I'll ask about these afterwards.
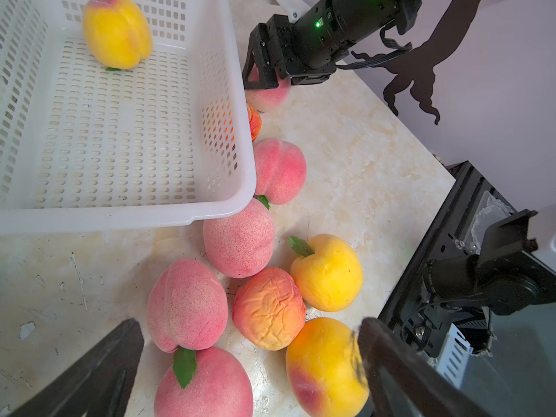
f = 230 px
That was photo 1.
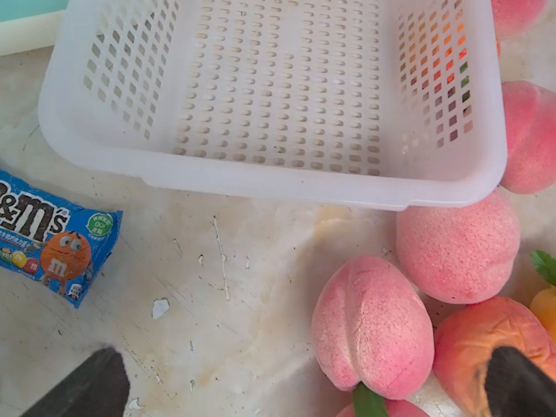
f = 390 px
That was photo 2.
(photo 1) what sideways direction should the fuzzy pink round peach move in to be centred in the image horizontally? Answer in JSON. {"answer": "right"}
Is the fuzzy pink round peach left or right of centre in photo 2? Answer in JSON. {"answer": "right"}
